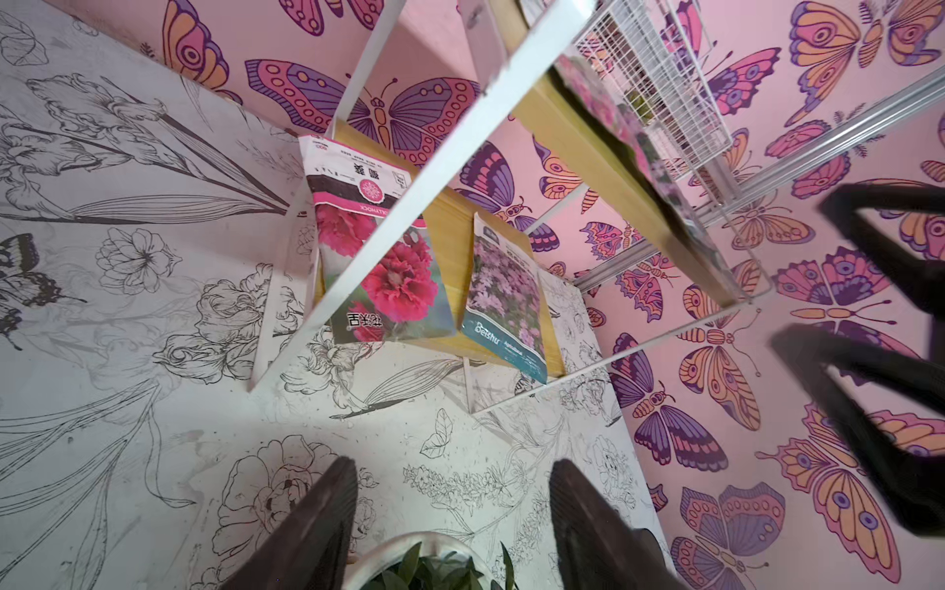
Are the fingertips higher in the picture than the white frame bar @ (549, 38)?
No.
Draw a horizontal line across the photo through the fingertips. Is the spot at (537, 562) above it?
No.
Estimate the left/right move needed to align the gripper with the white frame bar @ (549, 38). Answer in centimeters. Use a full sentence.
To be in line with the white frame bar @ (549, 38), the fingertips should slide 2.5 cm to the right.
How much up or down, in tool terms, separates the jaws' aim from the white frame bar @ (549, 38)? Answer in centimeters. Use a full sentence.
In the gripper's frame, the white frame bar @ (549, 38)'s up/down displacement from the approach line is 10.5 cm up.
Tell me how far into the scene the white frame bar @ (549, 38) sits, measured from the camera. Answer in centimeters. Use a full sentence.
The white frame bar @ (549, 38) lies at roughly 9.2 cm from the camera.
